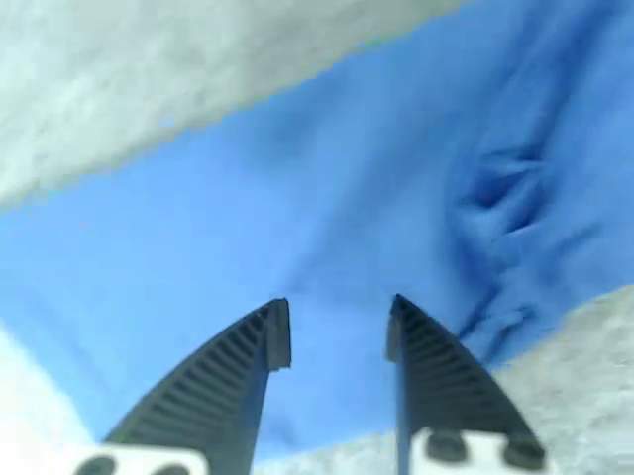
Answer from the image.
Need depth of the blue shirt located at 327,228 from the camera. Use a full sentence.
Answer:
Measured from the camera, the blue shirt located at 327,228 is 0.174 m away.
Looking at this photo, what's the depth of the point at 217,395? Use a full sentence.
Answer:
Judging by eye, the point at 217,395 is 0.093 m from the camera.
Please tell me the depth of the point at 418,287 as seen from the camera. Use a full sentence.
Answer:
The point at 418,287 has a depth from the camera of 0.184 m.
